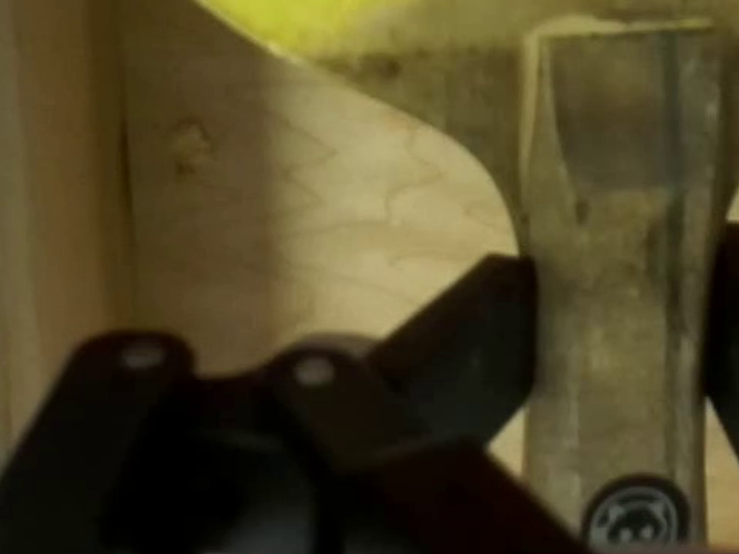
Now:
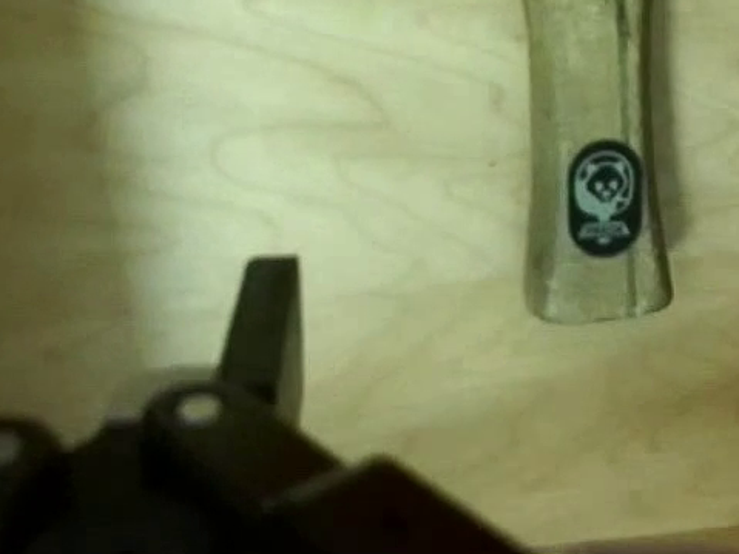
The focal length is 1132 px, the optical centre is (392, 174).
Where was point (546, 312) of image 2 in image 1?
hidden
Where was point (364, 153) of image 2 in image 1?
hidden
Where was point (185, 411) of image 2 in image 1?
on the gripper
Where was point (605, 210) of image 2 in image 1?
hidden
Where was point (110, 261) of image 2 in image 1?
hidden
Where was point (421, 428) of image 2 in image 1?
out of view
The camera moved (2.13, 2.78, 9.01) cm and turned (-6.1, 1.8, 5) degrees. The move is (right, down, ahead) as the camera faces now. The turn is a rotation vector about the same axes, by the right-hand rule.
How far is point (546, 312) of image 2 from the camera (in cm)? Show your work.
In image 1: hidden, so can't triangulate
Depth by eye ≈ 25.7 cm
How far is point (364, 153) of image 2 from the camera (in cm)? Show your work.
In image 1: hidden, so can't triangulate
Depth by eye ≈ 25.7 cm
